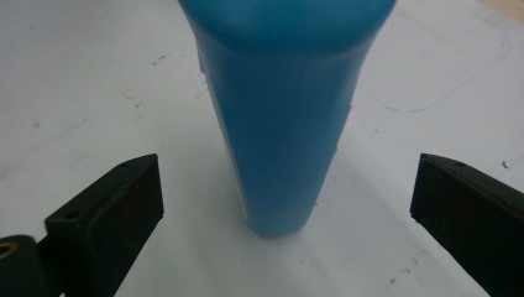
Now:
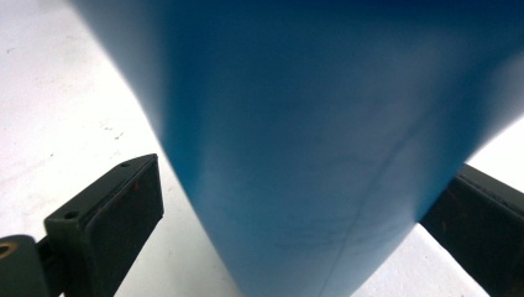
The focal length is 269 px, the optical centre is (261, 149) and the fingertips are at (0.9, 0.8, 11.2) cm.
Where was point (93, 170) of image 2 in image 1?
[120, 131]
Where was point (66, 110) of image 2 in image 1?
[91, 82]
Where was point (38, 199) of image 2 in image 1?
[79, 154]
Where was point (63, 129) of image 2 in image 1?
[91, 98]
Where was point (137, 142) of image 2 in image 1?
[155, 109]
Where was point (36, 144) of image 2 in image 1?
[70, 110]
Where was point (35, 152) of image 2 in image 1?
[70, 117]
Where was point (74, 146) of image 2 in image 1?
[102, 112]
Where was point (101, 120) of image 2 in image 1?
[123, 91]
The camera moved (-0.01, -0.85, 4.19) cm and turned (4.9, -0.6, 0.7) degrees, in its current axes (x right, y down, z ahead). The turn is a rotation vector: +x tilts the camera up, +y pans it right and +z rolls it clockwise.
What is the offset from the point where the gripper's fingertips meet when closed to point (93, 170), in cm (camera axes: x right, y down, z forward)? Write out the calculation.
Same point in image 1: (120, 131)
Lens distortion: small
Corrected for the turn = (120, 131) rotated by (-4.9, 0.6, -0.7) degrees = (124, 156)
Shift in x = 124 − 93 = 31 px
Pixels from centre = 124 − 261 = -137 px
Depth = (focal length × move right − pixels from centre × move ahead) / shift = (269 × (-0.01) − (-137) × 4.19) / 31 = (-2.69 − (-574.03)) / 31 = 571.34 / 31 = 18.4 cm
Right of the camera = (x − centre x) × depth / focal length = (93 − 261) × 18.4 / 269 = -11.5 cm
Down from the camera = (y − centre y) × depth / focal length = (170 − 149) × 18.4 / 269 = 1.4 cm
Offset = (right, down, depth) − fingertips = (-11.5, 1.4, 18.4) − (0.9, 0.8, 11.2) = (-12.4, 0.6, 7.2) cm
Would the fingertips close on that exact spot? no
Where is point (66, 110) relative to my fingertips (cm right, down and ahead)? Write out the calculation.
Same point in image 1: (91, 82)
Lens distortion: small
Corrected for the turn = (91, 82) rotated by (-4.9, 0.6, -0.7) degrees = (97, 108)
Shift in x = 97 − 66 = 31 px
Pixels from centre = 97 − 261 = -164 px
Depth = (focal length × move right − pixels from centre × move ahead) / shift = (269 × (-0.01) − (-164) × 4.19) / 31 = (-2.69 − (-687.16)) / 31 = 684.47 / 31 = 22.1 cm
Right of the camera ≈ -16.2 cm
Down from the camera ≈ -3.2 cm
Offset = (right, down, depth) − fingertips = (-16.2, -3.2, 22.1) − (0.9, 0.8, 11.2) = (-17.1, -4.0, 10.9) cm
Would the fingertips close on that exact spot? no
